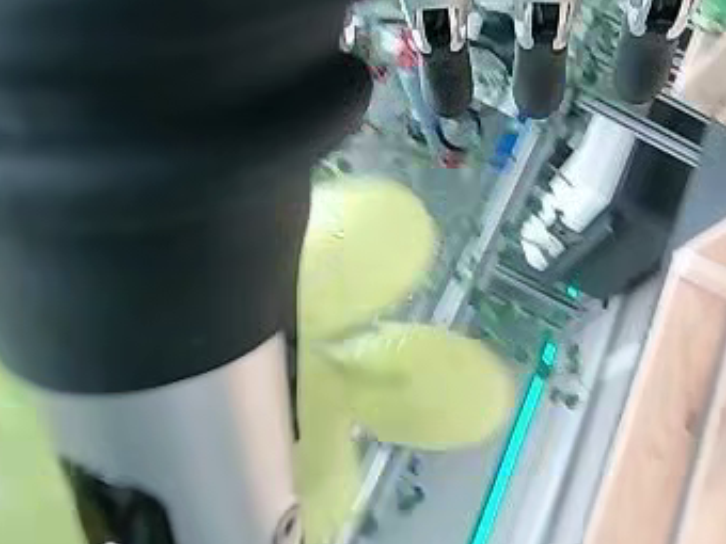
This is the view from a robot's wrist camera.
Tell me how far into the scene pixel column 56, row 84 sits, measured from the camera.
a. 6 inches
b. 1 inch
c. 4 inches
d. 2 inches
d
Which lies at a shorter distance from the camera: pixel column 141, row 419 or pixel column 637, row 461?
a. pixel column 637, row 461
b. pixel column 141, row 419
b
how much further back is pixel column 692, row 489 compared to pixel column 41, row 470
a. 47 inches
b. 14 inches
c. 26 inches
b
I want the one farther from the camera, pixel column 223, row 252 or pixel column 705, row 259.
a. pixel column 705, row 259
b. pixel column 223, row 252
a
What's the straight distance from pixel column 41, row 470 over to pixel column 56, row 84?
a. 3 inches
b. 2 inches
a
